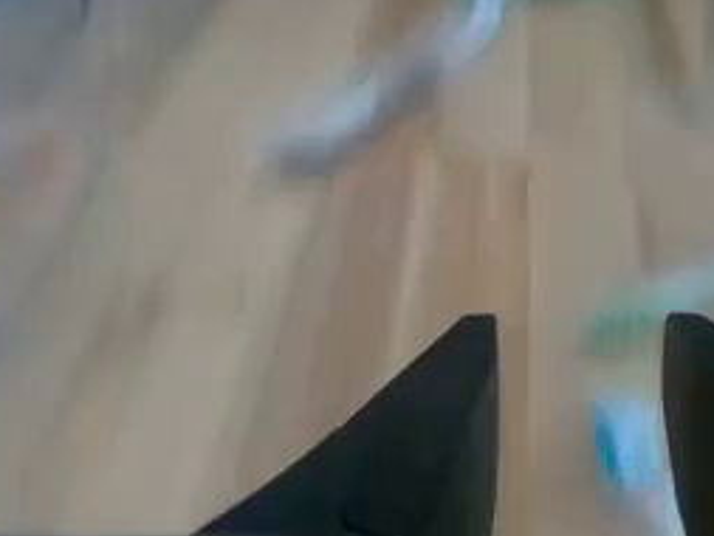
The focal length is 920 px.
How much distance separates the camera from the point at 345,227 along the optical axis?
1.098ft

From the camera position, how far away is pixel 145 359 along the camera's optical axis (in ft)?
0.927

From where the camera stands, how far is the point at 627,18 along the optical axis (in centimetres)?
49.1

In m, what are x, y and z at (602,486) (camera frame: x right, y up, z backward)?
(0.068, -0.061, -0.251)

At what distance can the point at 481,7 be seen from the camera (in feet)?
1.570

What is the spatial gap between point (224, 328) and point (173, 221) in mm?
56

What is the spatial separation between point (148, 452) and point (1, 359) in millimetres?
56

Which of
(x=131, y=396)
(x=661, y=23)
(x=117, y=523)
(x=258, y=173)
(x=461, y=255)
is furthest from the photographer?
(x=661, y=23)

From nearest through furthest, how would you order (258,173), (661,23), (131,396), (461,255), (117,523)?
(117,523) → (131,396) → (461,255) → (258,173) → (661,23)

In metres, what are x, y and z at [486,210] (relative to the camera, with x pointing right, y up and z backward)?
(0.050, 0.022, -0.347)

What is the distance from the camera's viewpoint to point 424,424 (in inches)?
2.97

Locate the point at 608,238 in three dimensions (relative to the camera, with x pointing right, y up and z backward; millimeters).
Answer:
(95, 11, -337)

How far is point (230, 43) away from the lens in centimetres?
43.4

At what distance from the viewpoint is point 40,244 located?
12.50 inches

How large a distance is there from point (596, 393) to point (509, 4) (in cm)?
28.1

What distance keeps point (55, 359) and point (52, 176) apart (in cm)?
9.0

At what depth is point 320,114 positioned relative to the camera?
0.385 metres

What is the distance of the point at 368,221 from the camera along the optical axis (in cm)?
33.7

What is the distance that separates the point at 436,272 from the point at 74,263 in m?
0.117

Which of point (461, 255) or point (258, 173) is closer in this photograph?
point (461, 255)

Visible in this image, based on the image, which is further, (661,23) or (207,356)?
(661,23)

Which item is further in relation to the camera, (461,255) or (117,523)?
(461,255)

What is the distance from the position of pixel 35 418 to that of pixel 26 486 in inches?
0.86
